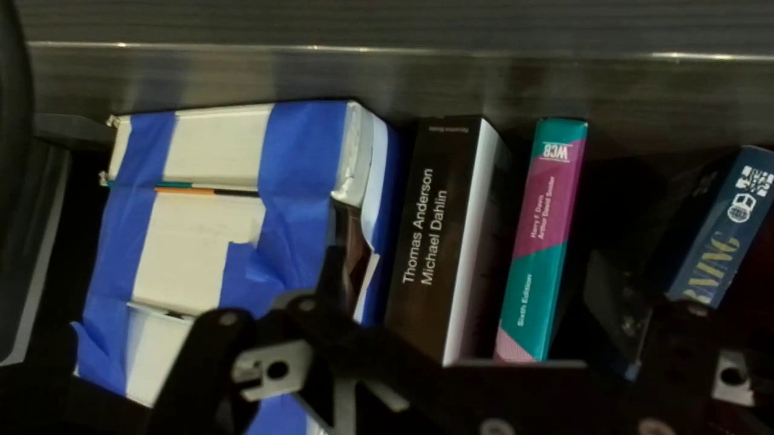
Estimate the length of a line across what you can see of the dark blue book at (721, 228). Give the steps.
Real size ≈ 4.3 cm
Opposite edges: (680, 206), (752, 245)
Size in the image = √((752 − 680)² + (245 − 206)²) = 82 px
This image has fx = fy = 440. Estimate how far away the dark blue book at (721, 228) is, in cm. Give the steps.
Depth = focal length × real size / size in the image = 440 × 4.3 / 82 = 23.1 cm
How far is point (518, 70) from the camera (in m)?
0.175
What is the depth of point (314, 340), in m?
0.101
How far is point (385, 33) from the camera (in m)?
0.173
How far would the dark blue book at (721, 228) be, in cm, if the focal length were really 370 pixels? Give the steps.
Depth = focal length × real size / size in the image = 370 × 4.3 / 82 = 19.4 cm
